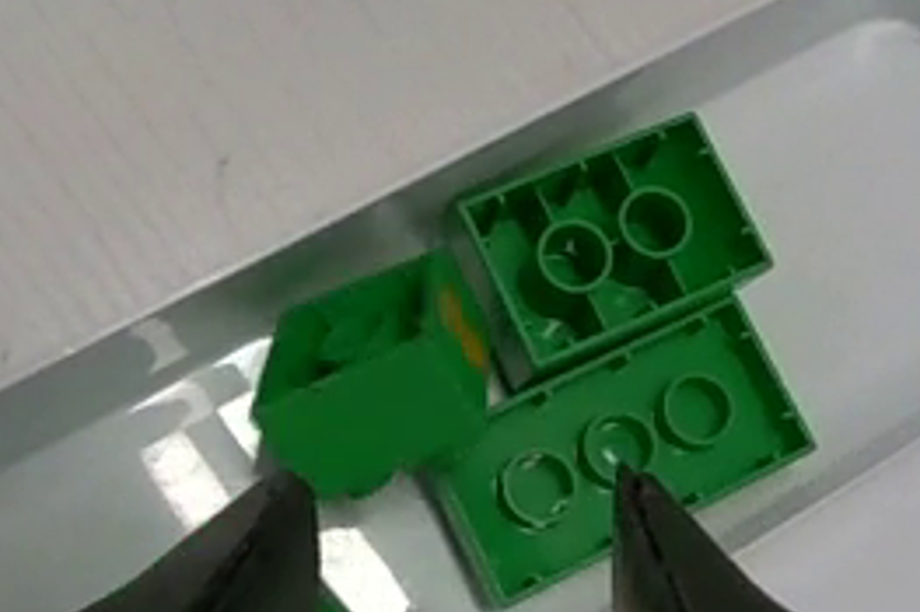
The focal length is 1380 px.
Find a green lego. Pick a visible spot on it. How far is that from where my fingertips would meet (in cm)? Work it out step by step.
Where the fingertips would meet: at (460, 505), depth ≈ 14.9 cm
Green lego: at (694, 403), depth ≈ 24.3 cm
Forward = object depth - fingertip depth = 24.3 - 14.9 = 9.4 cm
Right of the fingertips ≈ 3.7 cm
Down from the fingertips ≈ -0.8 cm
Total distance = sqrt(forward^2 + right^2 + down^2) = sqrt(9.4^2 + 3.7^2 + (-0.8)^2) = 10.1 cm
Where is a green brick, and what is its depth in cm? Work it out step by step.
Location: (372, 375)
Edges: (334, 290), (410, 467)
Span in pixels = sqrt((410 - 334)^2 + (467 - 290)^2) = 193 px
Actual span ≈ 2.9 cm
Distance = focal length * actual span / span in pixels = 1380 * 2.9 / 193 = 20.7 cm
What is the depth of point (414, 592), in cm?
23.6
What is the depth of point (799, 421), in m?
0.240
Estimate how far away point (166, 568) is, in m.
0.113
